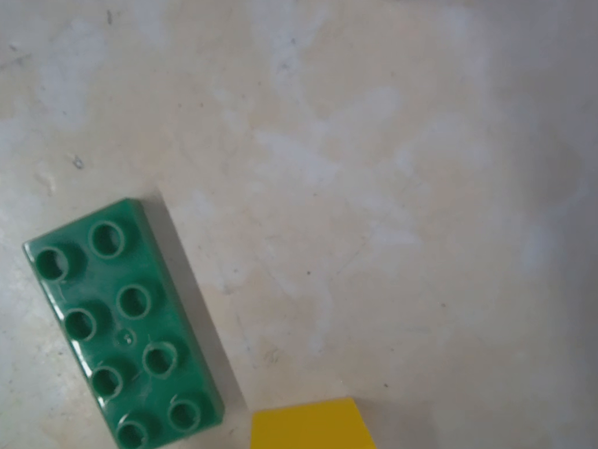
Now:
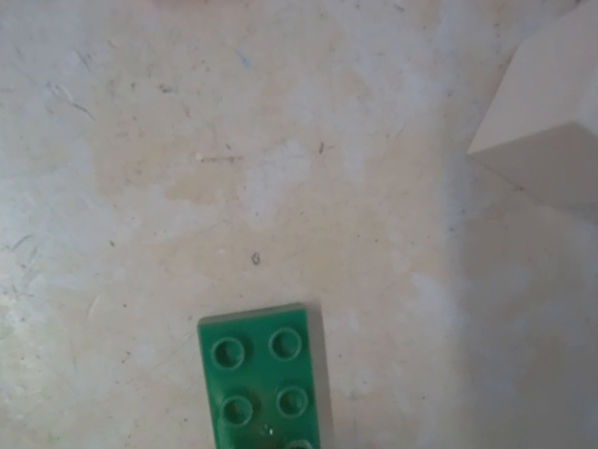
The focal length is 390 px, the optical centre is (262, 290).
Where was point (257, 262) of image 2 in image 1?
[80, 166]
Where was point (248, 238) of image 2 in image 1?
[63, 143]
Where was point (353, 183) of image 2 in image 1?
[156, 47]
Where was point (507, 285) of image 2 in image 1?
[371, 115]
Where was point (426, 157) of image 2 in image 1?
out of view
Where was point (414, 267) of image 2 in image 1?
[253, 124]
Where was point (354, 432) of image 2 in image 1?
[240, 329]
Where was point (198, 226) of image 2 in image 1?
[10, 144]
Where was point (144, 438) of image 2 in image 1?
[25, 381]
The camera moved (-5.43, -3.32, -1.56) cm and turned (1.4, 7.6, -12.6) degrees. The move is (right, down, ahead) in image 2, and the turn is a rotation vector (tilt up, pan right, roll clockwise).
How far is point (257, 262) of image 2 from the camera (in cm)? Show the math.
Same point in image 1: (80, 166)
Lens distortion: small, but non-square pixels can throw off triangulation
Depth: about 11.7 cm
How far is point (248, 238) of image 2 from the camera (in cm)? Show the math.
Same point in image 1: (63, 143)
Lens distortion: small, but non-square pixels can throw off triangulation
Depth: about 11.5 cm
